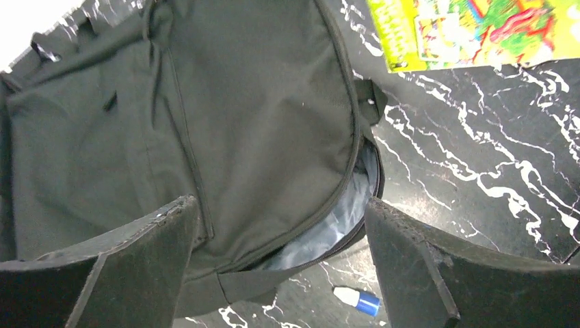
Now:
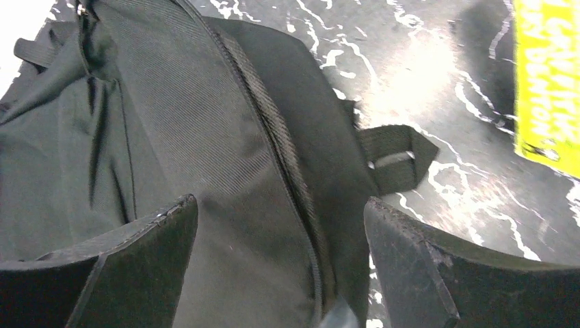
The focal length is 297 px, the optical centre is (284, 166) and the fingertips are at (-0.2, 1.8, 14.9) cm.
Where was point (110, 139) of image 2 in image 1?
[164, 85]
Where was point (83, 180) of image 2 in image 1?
[145, 109]
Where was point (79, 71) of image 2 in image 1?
[136, 37]
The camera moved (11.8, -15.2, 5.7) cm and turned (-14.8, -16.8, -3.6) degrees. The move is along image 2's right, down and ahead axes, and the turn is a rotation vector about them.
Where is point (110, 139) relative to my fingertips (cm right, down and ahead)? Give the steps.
In image 1: (164, 85)
Lens distortion: small
Corrected for the turn = (164, 85) rotated by (14.8, 16.8, 3.6) degrees = (258, -2)
Shift in x = 258 - 110 = 148 px
Pixels from centre = 258 - 284 = -26 px
Depth = (focal length * move right - pixels from centre * move ahead) / shift = (297 * 11.8 - (-26) * 5.7) / 148 = (3504.6 - (-148.2)) / 148 = 3652.8 / 148 = 24.7 cm
Right of the camera ≈ -14.7 cm
Down from the camera ≈ -2.3 cm
Offset = (right, down, depth) - fingertips = (-14.7, -2.3, 24.7) - (-0.2, 1.8, 14.9) = (-14.5, -4.1, 9.8) cm
Between the fingers? no
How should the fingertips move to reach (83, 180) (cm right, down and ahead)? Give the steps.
In image 1: (145, 109)
Lens distortion: small
Corrected for the turn = (145, 109) rotated by (14.8, 16.8, 3.6) degrees = (240, 26)
Shift in x = 240 - 83 = 157 px
Pixels from centre = 240 - 284 = -44 px
Depth = (focal length * move right - pixels from centre * move ahead) / shift = (297 * 11.8 - (-44) * 5.7) / 157 = (3504.6 - (-250.8)) / 157 = 3755.4 / 157 = 23.9 cm
Right of the camera ≈ -16.5 cm
Down from the camera ≈ 1.1 cm
Offset = (right, down, depth) - fingertips = (-16.5, 1.1, 23.9) - (-0.2, 1.8, 14.9) = (-16.3, -0.7, 9.0) cm
Between the fingers? no
